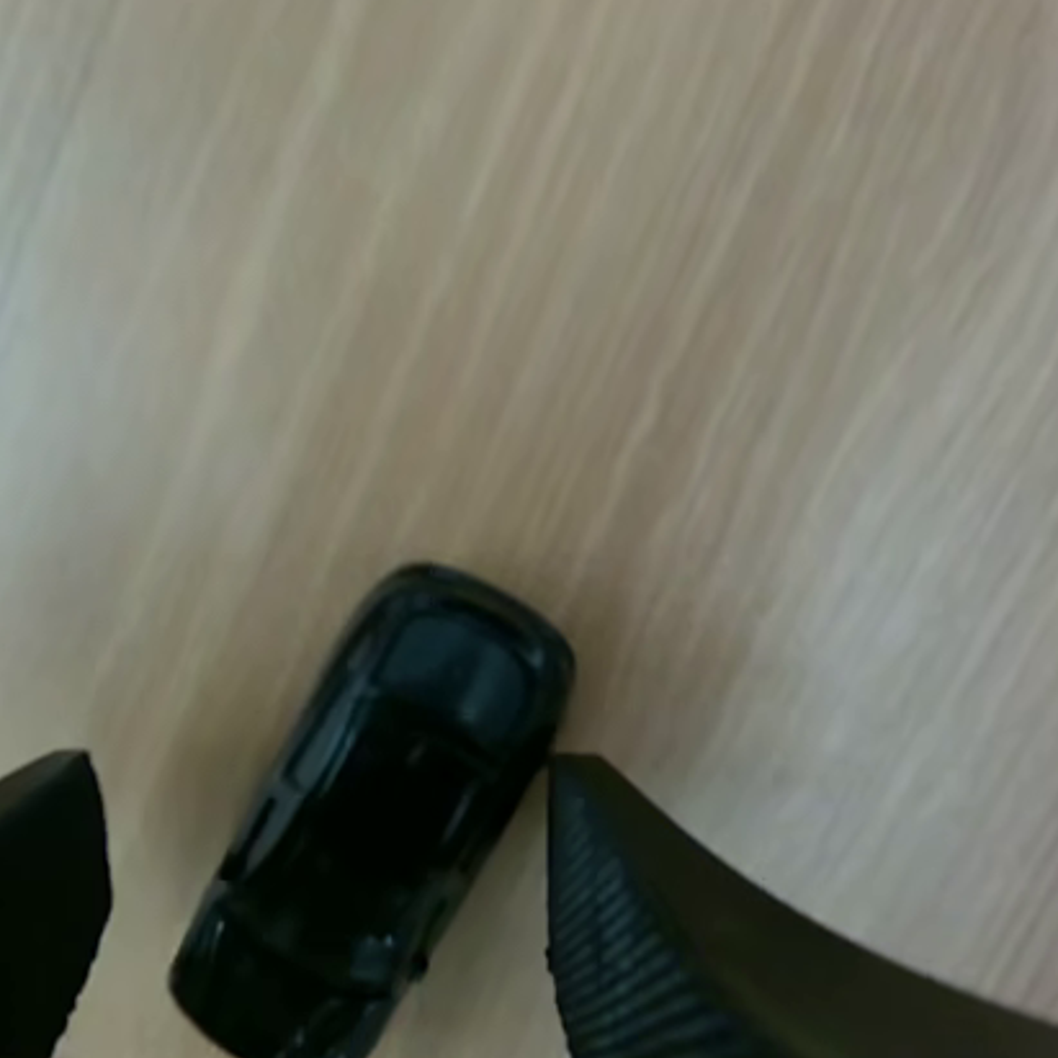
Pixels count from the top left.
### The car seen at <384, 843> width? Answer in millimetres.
27 millimetres

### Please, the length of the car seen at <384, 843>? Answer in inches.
I'd say 2.6 inches.

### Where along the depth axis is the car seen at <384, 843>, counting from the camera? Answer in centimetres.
Approximately 11.8 centimetres.

